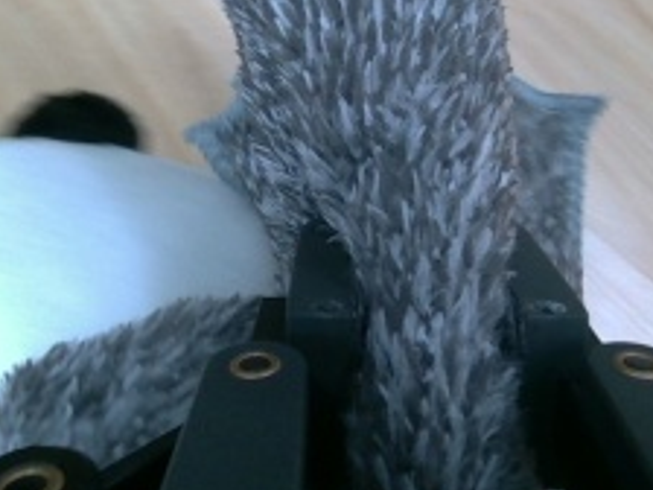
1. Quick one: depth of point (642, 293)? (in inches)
Roughly 7.2 inches
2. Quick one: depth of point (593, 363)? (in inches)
Roughly 2.8 inches
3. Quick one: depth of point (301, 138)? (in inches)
Roughly 3.5 inches
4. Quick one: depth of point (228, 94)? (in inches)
Roughly 8.5 inches
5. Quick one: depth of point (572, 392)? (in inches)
Roughly 2.8 inches
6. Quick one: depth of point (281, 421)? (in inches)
Roughly 2.5 inches
